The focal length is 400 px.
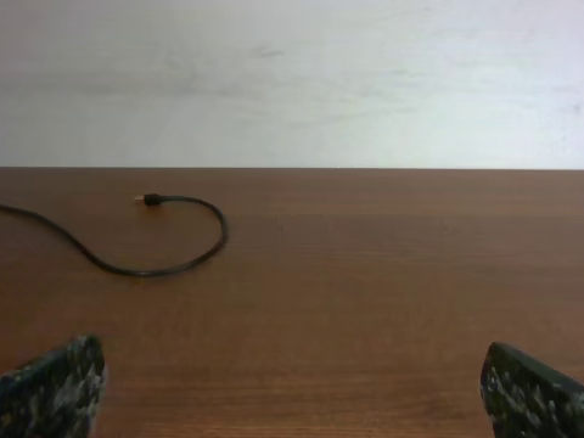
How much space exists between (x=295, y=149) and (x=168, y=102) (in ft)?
0.65

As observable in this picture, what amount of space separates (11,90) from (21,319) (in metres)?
0.41

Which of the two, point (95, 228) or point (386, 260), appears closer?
point (386, 260)

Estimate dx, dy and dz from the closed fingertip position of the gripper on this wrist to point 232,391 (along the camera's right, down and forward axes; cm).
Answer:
(-4.3, 8.9, 18.7)

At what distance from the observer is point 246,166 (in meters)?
0.63

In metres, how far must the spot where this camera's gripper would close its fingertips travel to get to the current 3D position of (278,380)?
0.21

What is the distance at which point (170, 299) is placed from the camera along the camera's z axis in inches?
14.41

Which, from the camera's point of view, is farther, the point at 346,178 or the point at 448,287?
the point at 346,178

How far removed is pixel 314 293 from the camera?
37.1 cm

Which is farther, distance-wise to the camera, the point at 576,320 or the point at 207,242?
the point at 207,242

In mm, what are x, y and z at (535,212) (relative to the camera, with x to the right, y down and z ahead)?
(317, -9, 503)

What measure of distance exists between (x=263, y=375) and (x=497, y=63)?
51.9cm

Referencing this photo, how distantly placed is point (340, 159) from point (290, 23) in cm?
20.8

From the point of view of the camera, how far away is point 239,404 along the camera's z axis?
27.2 cm

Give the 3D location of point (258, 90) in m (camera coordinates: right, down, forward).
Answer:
(-0.048, -0.186, 0.573)

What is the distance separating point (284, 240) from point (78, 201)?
0.969 feet

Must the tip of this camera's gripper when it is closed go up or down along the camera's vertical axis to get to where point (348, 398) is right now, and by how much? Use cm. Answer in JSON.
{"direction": "down", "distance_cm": 9.2}

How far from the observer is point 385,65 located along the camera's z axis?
0.55m

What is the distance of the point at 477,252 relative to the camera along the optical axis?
0.43 metres

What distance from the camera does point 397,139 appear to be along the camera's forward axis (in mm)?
602

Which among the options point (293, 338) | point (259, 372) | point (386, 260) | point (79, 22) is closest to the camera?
point (259, 372)

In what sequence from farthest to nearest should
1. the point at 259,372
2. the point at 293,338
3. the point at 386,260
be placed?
the point at 386,260 > the point at 293,338 > the point at 259,372

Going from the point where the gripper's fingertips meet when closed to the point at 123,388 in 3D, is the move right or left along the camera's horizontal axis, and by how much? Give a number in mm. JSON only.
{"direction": "left", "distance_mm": 122}

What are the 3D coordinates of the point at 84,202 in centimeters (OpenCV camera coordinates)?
(-27.7, -2.2, 53.2)

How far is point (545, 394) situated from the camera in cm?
7.2

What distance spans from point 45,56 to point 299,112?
366 mm

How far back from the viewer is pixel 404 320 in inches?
13.37
